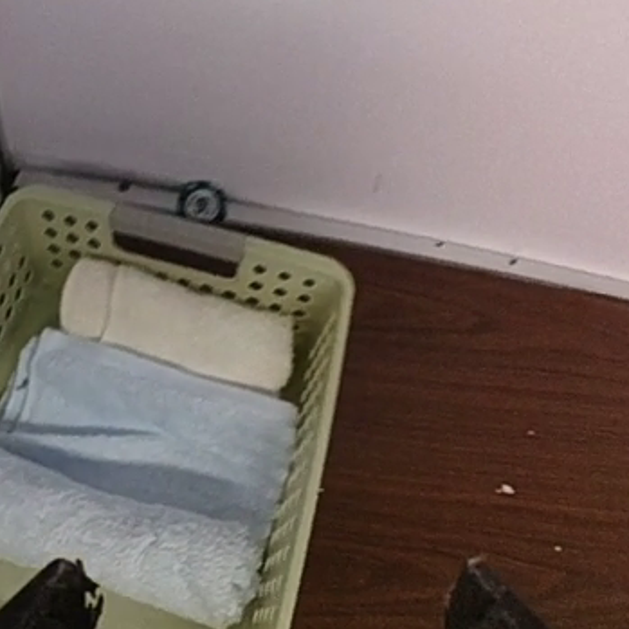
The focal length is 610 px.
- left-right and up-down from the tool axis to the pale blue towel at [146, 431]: 6.7 cm to the left / 12.5 cm down
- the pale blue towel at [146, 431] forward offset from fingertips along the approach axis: 20.3 cm
